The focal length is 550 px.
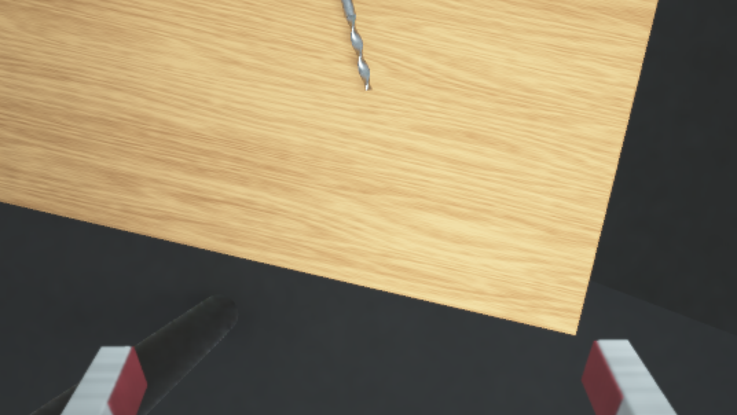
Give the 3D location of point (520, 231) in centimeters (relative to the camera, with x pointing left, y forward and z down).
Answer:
(-9.3, 34.0, 1.5)

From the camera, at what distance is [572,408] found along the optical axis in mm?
1242

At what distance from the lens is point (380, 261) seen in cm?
33.9

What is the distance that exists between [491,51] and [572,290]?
0.509 ft

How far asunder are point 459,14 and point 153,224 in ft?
0.756

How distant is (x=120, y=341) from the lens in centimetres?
123.1

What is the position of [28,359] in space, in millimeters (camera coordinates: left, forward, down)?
(788, 1230, 352)

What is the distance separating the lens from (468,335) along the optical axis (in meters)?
1.236

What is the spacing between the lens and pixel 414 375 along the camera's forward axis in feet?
4.060

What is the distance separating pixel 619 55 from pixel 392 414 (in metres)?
1.067

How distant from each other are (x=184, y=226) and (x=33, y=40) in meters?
0.150

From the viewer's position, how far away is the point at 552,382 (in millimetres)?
1240

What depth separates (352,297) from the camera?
1.232m

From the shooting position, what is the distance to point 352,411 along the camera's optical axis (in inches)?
48.75

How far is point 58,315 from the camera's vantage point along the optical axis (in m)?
1.228

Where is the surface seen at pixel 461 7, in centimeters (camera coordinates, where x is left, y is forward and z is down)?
(-5.7, 33.6, -12.2)
